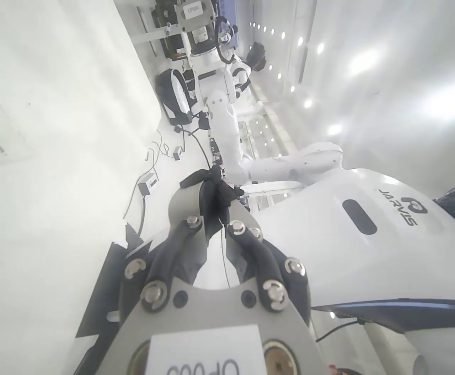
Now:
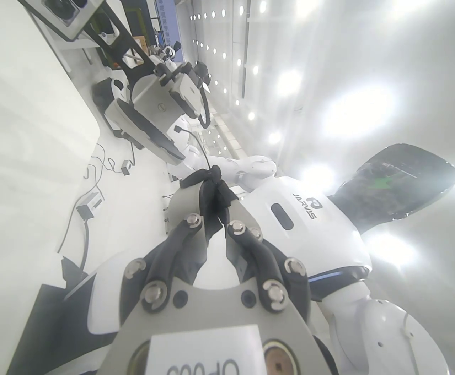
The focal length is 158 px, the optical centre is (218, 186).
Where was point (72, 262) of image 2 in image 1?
[132, 228]
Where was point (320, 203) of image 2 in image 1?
[423, 207]
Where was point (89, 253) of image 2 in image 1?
[144, 224]
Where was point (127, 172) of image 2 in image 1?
[178, 158]
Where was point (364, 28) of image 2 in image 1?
out of view
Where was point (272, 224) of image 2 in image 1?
[344, 224]
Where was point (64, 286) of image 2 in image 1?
[126, 247]
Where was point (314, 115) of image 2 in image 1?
[397, 100]
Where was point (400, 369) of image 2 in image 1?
out of view
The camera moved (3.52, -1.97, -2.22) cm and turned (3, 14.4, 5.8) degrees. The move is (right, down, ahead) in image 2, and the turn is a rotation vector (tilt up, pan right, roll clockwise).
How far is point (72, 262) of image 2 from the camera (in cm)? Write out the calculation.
Same point in image 1: (132, 228)
Lens distortion: small
With the camera's turn undone = (132, 228) rotated by (-3, -14.4, -5.8) degrees = (75, 259)
Shift in x = 75 − 72 = 3 px, too small to triangulate
Estimated depth ≈ 72.4 cm
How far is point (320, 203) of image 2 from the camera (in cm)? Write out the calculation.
Same point in image 1: (423, 207)
Lens distortion: small
With the camera's turn undone = (423, 207) rotated by (-3, -14.4, -5.8) degrees = (343, 195)
Shift in x = 343 − 320 = 23 px
Pixels from centre = 343 − 218 = 125 px
Depth = (focal length × move right − pixels from centre × move ahead) ÷ shift = (158 × 3.52 − 125 × (-2.22)) ÷ 23 = (556.16 − (-277.5)) ÷ 23 = 833.66 ÷ 23 = 36.2 cm
